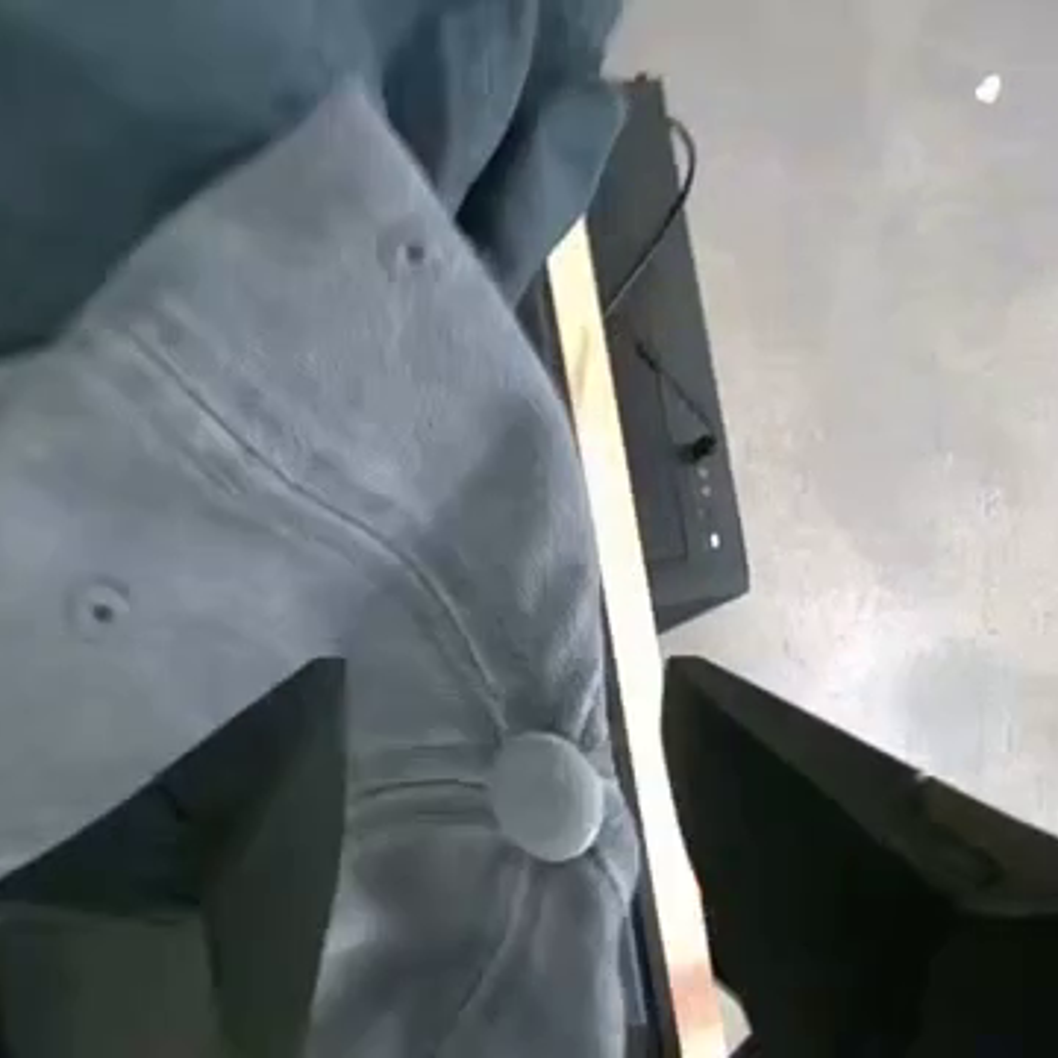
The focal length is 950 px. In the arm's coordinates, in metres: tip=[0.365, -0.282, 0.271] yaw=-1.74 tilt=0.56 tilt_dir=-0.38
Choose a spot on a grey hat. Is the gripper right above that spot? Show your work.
Grey hat: at (545, 792)
Spot straight below the gripper: (494, 692)
Offset right in the image: about 0.006 m
Offset up in the image: about -0.012 m
Image right, in the arm's axes = (cos(yaw), sin(yaw)) = (cos(-1.74), sin(-1.74)) = (-0.168, -0.986)
Image up, in the arm's axes = (-sin(yaw), cos(yaw)) = (0.986, -0.168)
Move = offset right * image right + offset up * image up = 0.006 * (-0.168, -0.986) + (-0.012) * (0.986, -0.168) = (-0.013, -0.004) m
New position = tip + move = (0.365, -0.282) + (-0.013, -0.004) = (0.352, -0.286) m
Length of the move = sqrt((-0.013)^2 + (-0.004)^2) = 0.014 m
Lined up (within 0.02 m)? 0.014 < 0.02, so yes
